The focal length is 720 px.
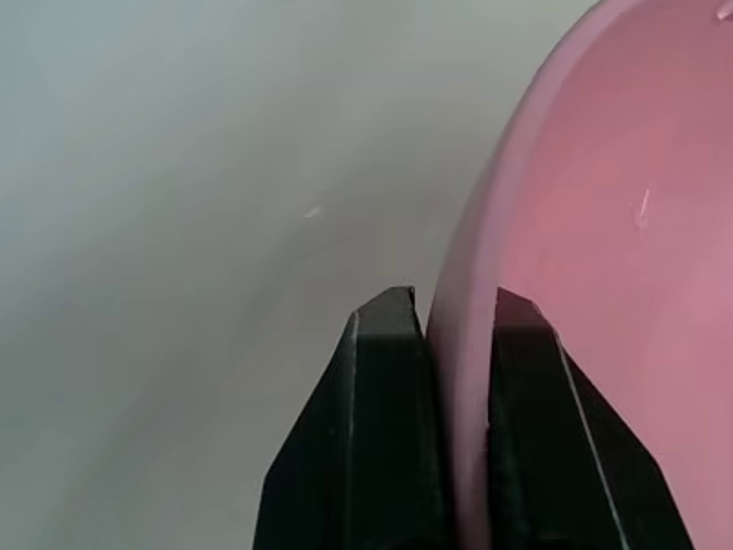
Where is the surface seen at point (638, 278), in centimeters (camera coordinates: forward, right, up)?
(13.7, 5.3, -0.1)

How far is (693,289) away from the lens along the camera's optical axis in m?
0.142

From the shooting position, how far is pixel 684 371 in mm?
143

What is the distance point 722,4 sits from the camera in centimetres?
9.8

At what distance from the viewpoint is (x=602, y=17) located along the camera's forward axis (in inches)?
3.11

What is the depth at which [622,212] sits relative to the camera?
0.131 meters

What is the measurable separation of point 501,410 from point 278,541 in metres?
0.022

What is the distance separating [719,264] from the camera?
0.142 meters

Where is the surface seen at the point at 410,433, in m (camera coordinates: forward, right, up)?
(0.062, 0.004, -0.013)

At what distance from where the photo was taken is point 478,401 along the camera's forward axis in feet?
0.221

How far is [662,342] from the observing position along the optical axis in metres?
0.142

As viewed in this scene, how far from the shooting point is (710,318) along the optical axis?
14.4cm

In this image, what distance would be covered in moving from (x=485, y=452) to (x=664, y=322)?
0.295 ft

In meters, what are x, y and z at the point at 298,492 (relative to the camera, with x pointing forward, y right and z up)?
(0.062, -0.006, -0.018)
